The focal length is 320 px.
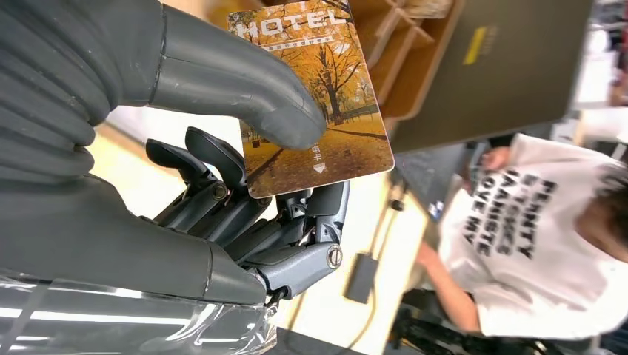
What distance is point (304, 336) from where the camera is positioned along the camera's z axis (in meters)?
0.45
